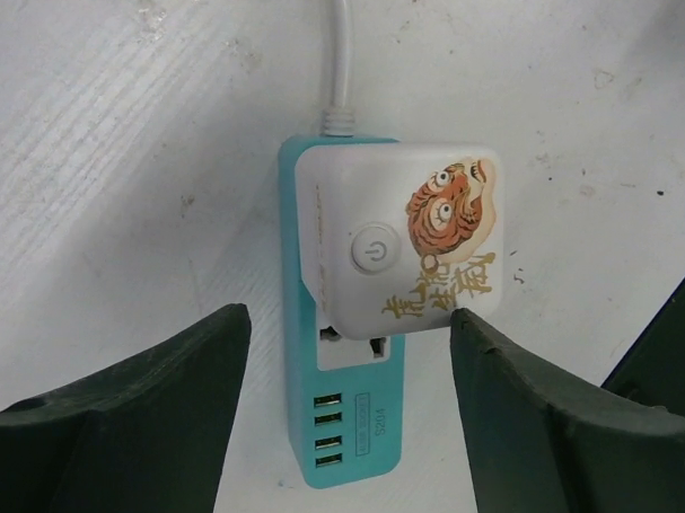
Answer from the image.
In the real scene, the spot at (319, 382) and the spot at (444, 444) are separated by 11 cm, point to point.
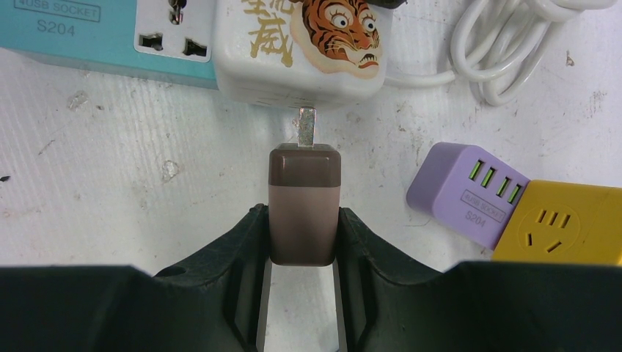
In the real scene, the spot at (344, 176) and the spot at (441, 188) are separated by 6 cm, point to point.
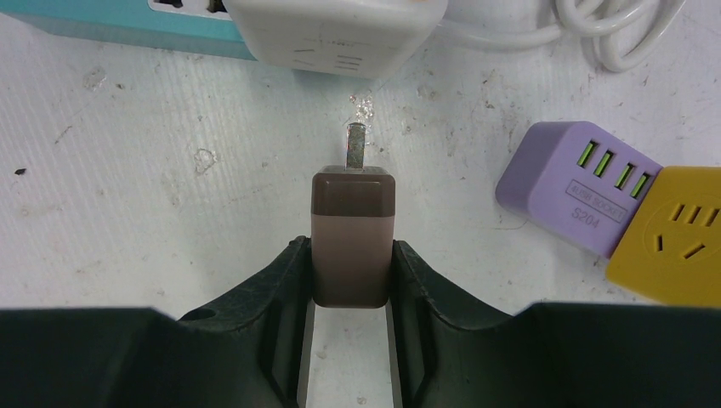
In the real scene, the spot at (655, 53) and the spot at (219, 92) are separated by 22 cm, point to point.
